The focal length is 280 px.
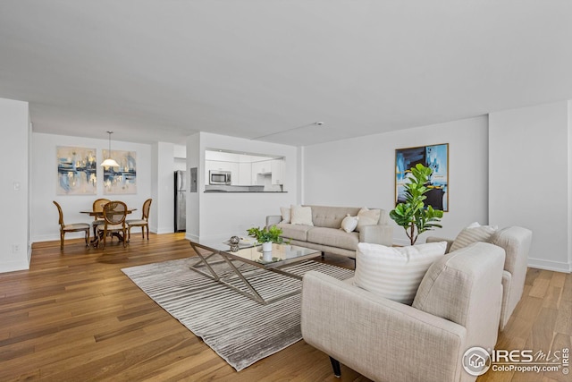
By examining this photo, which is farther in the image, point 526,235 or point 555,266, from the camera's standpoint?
point 555,266

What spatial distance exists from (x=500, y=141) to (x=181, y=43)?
484cm

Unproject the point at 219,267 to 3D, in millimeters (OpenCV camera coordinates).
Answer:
(-956, 1091, 3982)

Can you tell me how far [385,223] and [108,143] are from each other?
22.3ft

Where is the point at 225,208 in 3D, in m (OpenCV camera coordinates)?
(-1.42, 0.42, 6.53)

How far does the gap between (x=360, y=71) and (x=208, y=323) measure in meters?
2.89

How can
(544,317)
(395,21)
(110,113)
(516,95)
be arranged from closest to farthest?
(395,21)
(544,317)
(516,95)
(110,113)

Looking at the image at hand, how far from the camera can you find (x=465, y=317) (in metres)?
1.17

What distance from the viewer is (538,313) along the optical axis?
261 cm

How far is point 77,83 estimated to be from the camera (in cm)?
332

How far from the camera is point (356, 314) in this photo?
1.41 m

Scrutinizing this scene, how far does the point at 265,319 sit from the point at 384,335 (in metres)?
1.37

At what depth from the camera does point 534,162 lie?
4156 mm

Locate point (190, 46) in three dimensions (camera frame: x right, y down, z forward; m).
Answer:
(-0.85, -1.29, 2.47)

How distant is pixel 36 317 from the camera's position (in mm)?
2492

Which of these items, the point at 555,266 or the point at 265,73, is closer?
the point at 265,73

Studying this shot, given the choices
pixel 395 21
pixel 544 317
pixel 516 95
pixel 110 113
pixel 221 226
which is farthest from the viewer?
pixel 221 226

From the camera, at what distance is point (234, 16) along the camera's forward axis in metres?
2.05

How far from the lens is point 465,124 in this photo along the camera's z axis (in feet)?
16.3

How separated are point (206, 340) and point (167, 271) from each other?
2024 mm

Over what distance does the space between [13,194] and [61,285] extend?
5.58 ft

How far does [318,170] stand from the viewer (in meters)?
7.62
